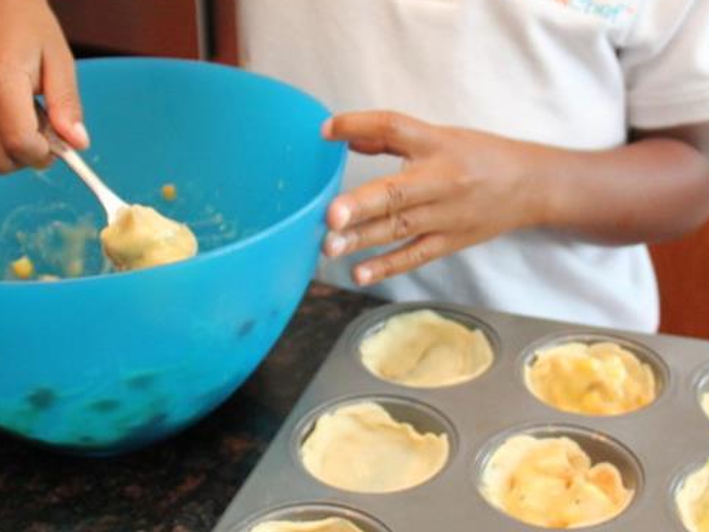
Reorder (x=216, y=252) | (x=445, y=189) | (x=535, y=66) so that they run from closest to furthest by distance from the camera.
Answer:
1. (x=216, y=252)
2. (x=445, y=189)
3. (x=535, y=66)

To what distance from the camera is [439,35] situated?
1.08m

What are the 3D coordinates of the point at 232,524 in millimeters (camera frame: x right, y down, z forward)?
(-68, 144, 742)

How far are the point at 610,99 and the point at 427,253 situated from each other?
12.2 inches

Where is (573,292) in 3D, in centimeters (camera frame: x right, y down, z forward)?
(20, 2, 116)

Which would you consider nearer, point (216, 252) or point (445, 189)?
point (216, 252)

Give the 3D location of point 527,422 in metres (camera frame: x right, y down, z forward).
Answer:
(0.11, 0.10, 0.84)

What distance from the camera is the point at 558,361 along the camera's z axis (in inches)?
35.5

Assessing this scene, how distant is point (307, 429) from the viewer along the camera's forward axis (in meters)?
0.84

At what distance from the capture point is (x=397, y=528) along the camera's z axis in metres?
0.75

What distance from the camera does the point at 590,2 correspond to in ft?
3.44

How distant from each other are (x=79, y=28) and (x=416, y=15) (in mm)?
1106

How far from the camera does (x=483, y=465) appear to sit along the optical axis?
2.66ft

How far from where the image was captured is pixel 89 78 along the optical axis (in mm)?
1023

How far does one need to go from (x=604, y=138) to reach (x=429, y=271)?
0.19 meters

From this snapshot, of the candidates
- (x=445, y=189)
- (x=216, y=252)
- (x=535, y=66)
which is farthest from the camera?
(x=535, y=66)

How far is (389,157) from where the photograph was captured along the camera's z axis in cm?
115

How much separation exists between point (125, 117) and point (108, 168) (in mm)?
44

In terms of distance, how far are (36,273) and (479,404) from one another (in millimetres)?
387

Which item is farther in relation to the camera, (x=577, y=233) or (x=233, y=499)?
(x=577, y=233)

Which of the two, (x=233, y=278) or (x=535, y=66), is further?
(x=535, y=66)

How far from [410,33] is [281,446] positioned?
16.6 inches

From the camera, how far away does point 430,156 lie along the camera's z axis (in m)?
0.89
